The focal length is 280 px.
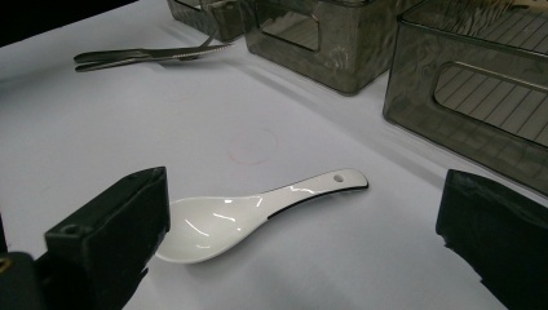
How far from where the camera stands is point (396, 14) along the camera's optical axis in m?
0.222

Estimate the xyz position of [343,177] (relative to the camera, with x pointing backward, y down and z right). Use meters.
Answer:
(-0.174, 0.014, 0.043)

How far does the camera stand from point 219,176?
0.201 meters

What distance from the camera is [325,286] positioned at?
0.463 ft

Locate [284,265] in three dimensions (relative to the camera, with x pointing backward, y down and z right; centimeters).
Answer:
(-15.1, 6.0, 0.6)

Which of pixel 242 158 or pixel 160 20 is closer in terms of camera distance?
pixel 242 158

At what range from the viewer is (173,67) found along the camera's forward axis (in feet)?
1.057

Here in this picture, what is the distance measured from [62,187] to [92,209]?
0.645 feet

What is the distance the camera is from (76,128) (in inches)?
10.50

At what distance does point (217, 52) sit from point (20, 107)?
22.6cm

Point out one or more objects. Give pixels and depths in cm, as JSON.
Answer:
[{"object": "white ceramic spoon", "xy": [246, 216], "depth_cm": 16.5}]

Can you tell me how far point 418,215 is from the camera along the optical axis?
159mm

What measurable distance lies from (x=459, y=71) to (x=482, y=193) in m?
0.221

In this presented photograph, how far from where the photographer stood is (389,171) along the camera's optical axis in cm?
18.3

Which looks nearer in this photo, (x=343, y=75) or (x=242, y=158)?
(x=242, y=158)

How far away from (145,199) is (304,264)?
0.337ft

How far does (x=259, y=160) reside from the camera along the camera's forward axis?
8.10 inches

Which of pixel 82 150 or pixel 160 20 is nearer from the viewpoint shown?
pixel 82 150
